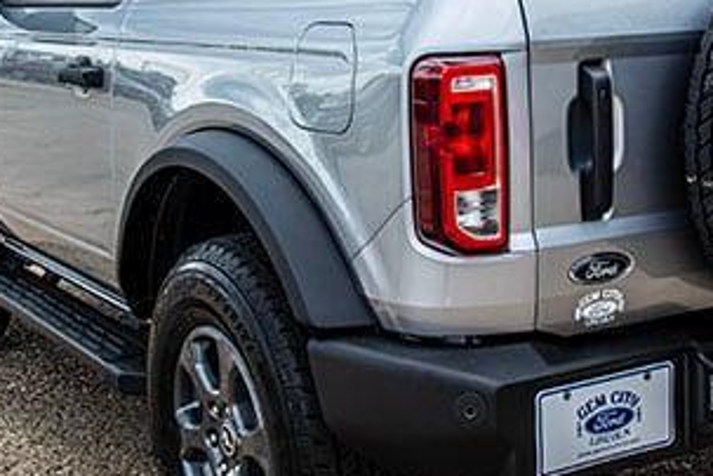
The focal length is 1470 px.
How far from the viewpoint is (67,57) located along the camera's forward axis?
13.9ft

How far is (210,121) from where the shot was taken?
3381 millimetres

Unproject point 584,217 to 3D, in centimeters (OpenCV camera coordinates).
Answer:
(44, -4, 283)

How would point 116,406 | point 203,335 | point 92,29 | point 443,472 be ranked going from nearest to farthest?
point 443,472
point 203,335
point 92,29
point 116,406

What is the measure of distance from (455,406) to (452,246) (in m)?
0.30

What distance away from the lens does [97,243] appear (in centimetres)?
421

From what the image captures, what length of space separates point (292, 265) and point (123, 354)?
1.22 metres

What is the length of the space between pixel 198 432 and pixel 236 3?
3.26 feet

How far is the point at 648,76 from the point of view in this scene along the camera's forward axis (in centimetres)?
285

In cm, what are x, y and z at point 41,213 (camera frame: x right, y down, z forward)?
(-97, -8, 462)

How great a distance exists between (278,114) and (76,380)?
96.9 inches

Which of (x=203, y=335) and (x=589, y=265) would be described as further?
(x=203, y=335)

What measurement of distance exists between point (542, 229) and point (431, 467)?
1.65ft

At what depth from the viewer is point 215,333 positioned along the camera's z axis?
10.8 ft

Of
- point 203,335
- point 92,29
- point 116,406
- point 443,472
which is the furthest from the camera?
point 116,406

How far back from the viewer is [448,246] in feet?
9.08

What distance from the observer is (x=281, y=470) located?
309 centimetres

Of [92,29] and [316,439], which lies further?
[92,29]

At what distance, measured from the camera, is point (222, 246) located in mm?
3294

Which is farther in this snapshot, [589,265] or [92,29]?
[92,29]

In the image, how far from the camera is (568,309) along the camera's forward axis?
9.39 feet

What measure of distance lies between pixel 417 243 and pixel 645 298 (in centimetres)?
50

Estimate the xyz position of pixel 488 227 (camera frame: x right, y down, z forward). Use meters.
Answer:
(0.25, -0.02, 2.77)
